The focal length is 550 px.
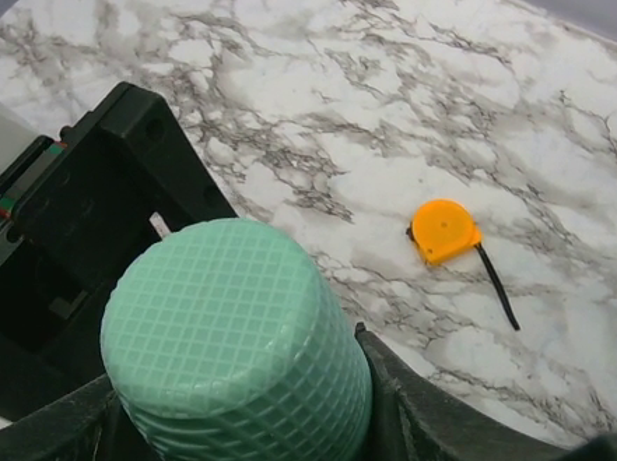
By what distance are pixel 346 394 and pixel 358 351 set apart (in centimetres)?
1.4

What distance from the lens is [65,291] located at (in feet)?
0.601

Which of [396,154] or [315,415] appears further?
[396,154]

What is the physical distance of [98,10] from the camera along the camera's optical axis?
70.3 cm

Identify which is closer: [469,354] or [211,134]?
[469,354]

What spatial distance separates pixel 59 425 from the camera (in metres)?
0.081

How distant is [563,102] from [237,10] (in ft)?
1.273

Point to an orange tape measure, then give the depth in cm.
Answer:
(445, 229), 51.5 cm

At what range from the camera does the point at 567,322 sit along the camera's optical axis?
1.607 ft

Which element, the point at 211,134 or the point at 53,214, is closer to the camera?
the point at 53,214

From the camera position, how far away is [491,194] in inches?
21.60

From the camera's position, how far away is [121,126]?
173 mm

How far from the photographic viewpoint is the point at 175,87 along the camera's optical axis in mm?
640

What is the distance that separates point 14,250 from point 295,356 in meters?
0.121

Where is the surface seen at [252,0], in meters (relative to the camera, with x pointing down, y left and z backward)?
(-0.280, 0.069, -0.686)

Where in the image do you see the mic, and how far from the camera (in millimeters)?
(237, 349), 83 millimeters

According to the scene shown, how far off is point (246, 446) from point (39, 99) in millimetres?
672

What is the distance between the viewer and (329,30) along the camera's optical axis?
0.655 m

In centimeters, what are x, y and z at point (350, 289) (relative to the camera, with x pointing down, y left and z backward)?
(5.7, -3.9, -52.0)
